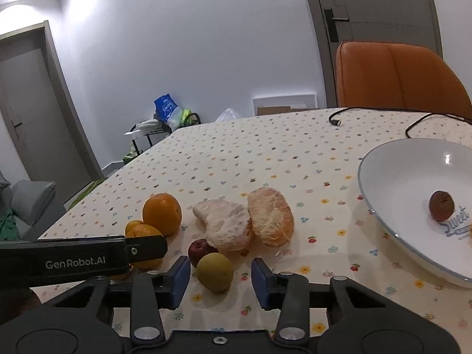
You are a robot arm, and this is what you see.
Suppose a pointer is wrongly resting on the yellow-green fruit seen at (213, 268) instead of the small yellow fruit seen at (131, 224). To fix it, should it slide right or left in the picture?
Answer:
left
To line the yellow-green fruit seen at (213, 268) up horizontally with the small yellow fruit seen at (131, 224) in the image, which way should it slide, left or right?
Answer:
left
